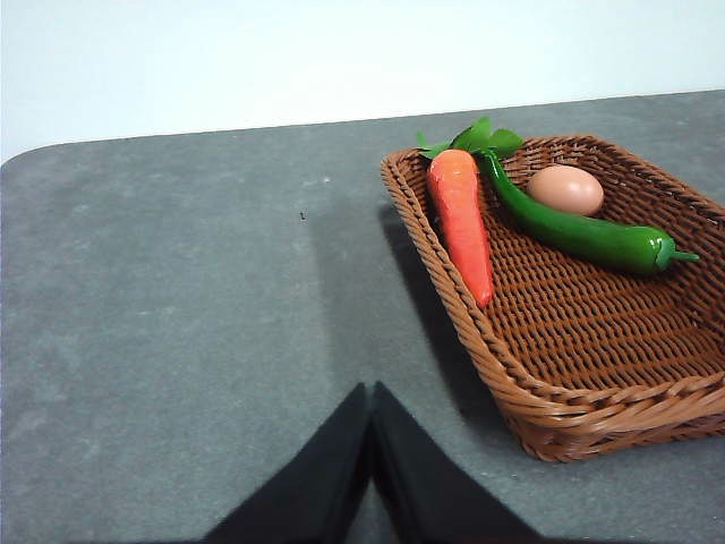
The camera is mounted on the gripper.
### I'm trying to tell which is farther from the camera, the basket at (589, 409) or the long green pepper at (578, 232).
the long green pepper

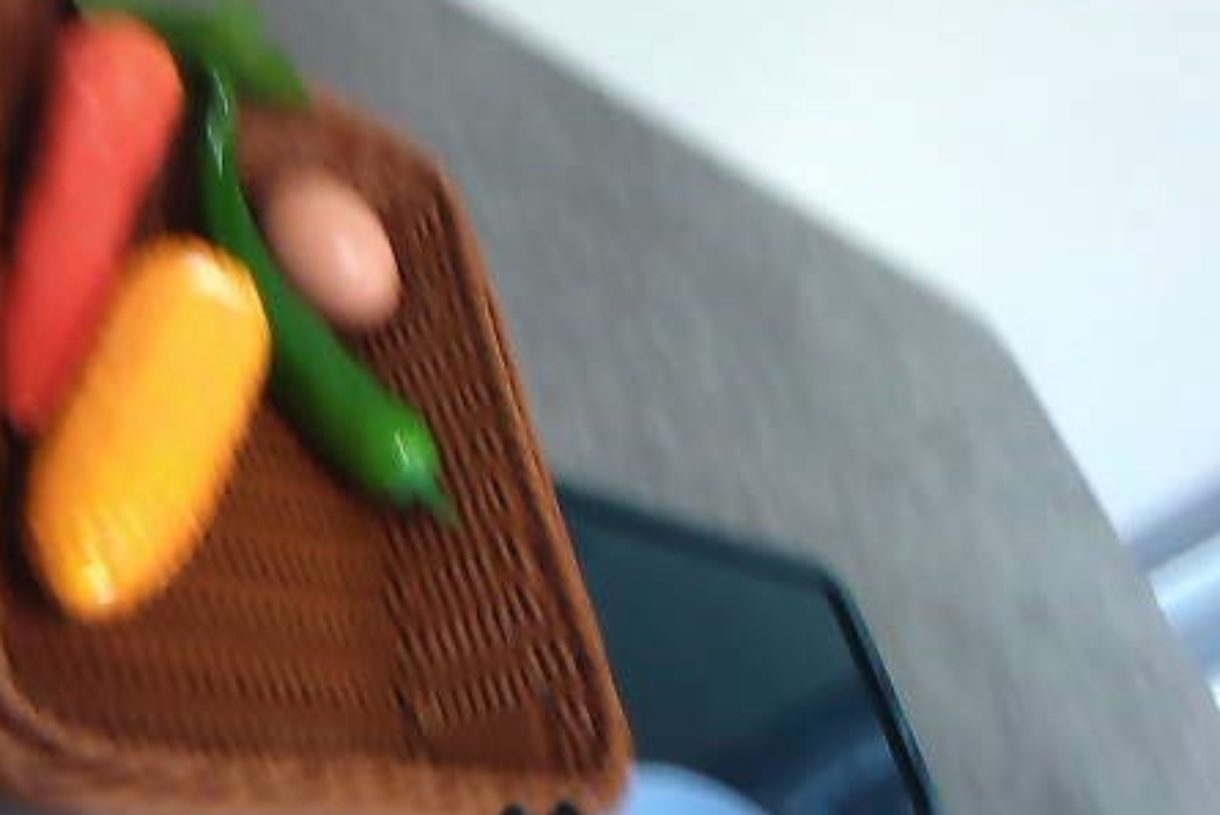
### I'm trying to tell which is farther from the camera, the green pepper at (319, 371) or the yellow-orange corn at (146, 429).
the green pepper

